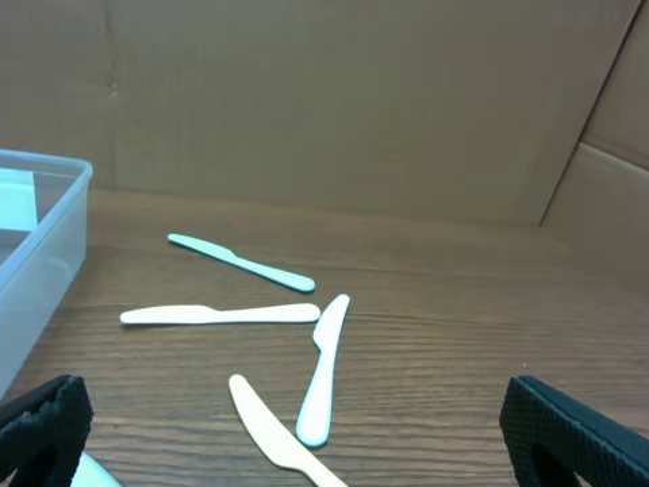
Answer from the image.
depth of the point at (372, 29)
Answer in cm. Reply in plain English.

It's about 55.0 cm away.

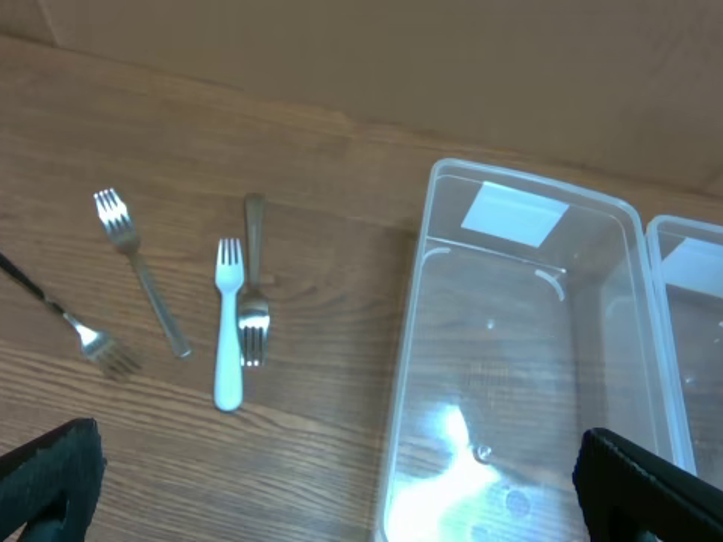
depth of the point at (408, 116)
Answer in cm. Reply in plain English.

It's about 59.0 cm away.

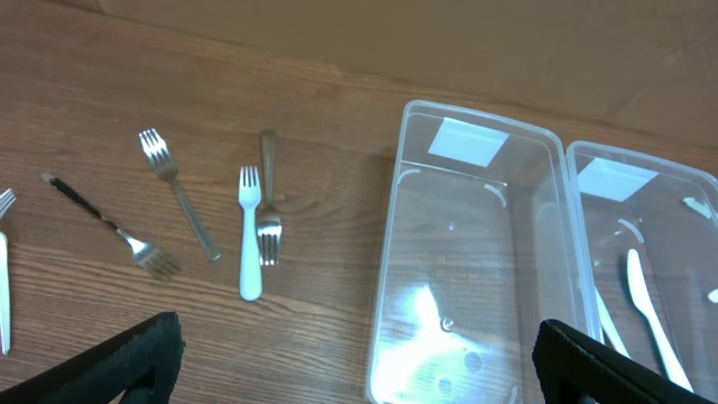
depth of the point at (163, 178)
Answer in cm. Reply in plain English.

It's about 42.4 cm away.

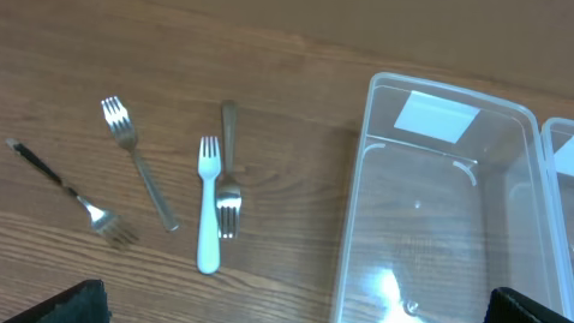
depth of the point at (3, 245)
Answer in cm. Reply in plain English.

It's about 38.3 cm away.

